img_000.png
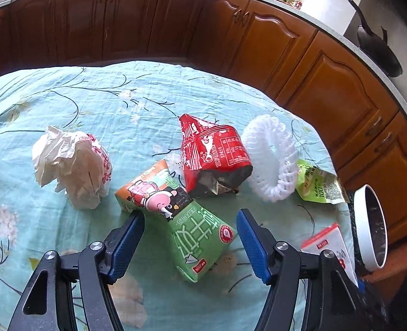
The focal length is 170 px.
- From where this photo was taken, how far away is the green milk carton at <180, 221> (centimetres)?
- ~9.8 cm
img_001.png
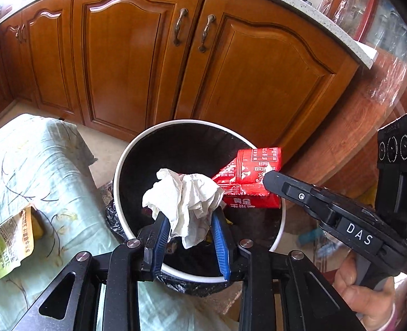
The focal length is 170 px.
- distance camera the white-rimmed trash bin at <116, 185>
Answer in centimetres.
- ~14.7 cm
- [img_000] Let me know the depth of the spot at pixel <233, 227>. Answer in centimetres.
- ~15.4 cm
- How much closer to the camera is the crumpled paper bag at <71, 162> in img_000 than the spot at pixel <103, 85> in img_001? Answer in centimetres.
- 44.3 cm
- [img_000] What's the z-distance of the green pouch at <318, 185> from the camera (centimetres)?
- ~20.1 cm
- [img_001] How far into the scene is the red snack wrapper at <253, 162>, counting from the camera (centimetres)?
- ~16.0 cm
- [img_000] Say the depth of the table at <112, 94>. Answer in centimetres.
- ~19.7 cm
